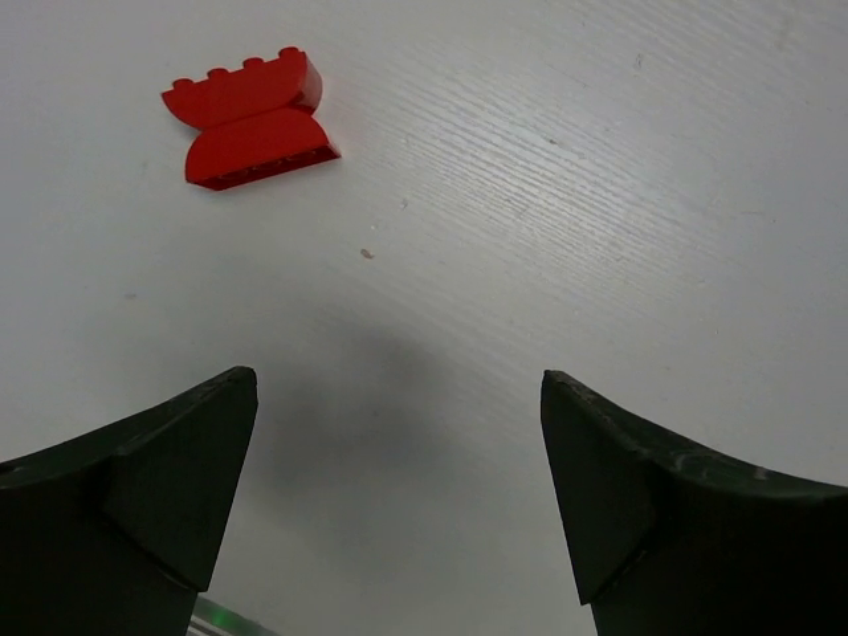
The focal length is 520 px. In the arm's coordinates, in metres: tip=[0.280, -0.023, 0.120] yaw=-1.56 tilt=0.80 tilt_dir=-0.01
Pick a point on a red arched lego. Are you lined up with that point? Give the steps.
Red arched lego: at (252, 119)
Going straight down, the gripper lands at: (401, 337)
Offset right in the image ≈ -0.061 m
Offset up in the image ≈ 0.095 m
Image right, in the arm's axes = (cos(yaw), sin(yaw)) = (cos(-1.56), sin(-1.56)) = (0.011, -1.000)
Image up, in the arm's axes = (-sin(yaw), cos(yaw)) = (1.000, 0.011)
Move = offset right × image right + offset up × image up = -0.061 × (0.011, -1.000) + 0.095 × (1.000, 0.011) = (0.094, 0.062) m
Goal = tip + move = (0.280, -0.023) + (0.094, 0.062) = (0.374, 0.039) m
Distance to move = √(0.094² + 0.062²) = 0.113 m
Lined up (within 0.02 m)? 0.113 ≥ 0.02, so no
